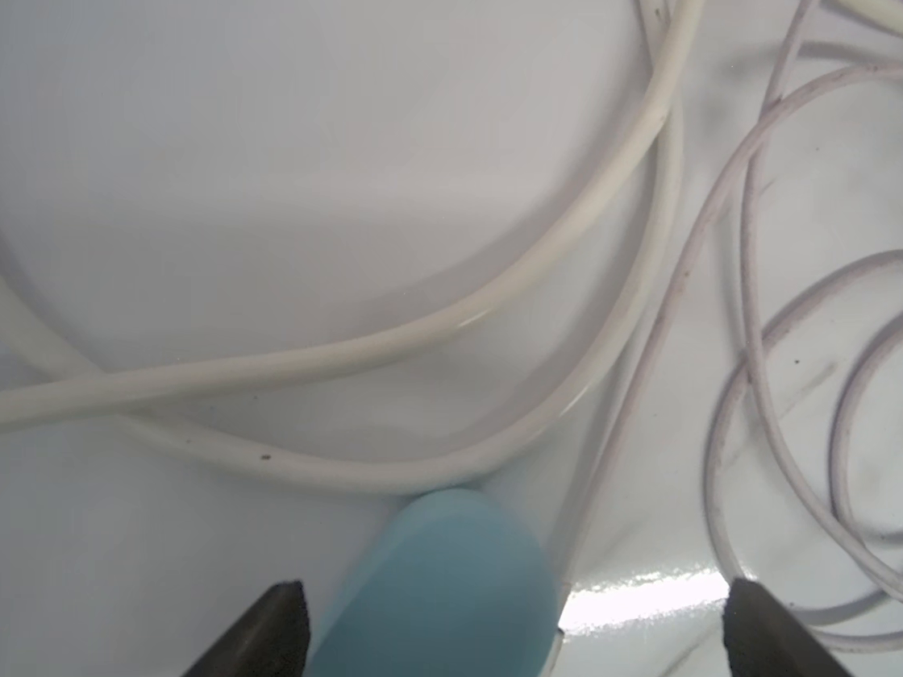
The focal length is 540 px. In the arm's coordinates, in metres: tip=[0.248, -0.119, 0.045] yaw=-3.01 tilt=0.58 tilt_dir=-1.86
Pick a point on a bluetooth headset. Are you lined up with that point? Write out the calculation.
Bluetooth headset: pixel (422, 642)
Spot straight below the gripper: (511, 600)
Offset right in the image ≈ -0.017 m
Offset up in the image ≈ -0.004 m
Image right, in the arm's axes = (cos(yaw), sin(yaw)) = (cos(-3.01), sin(-3.01)) = (-0.991, -0.131)
Image up, in the arm's axes = (-sin(yaw), cos(yaw)) = (0.131, -0.991)
Move = offset right × image right + offset up × image up = -0.017 × (-0.991, -0.131) + (-0.004) × (0.131, -0.991) = (0.016, 0.006) m
Goal = tip + move = (0.248, -0.119) + (0.016, 0.006) = (0.264, -0.113) m
Distance to move = √(0.016² + 0.006²) = 0.017 m
Lined up (within 0.02 m)? 0.017 < 0.02, so yes
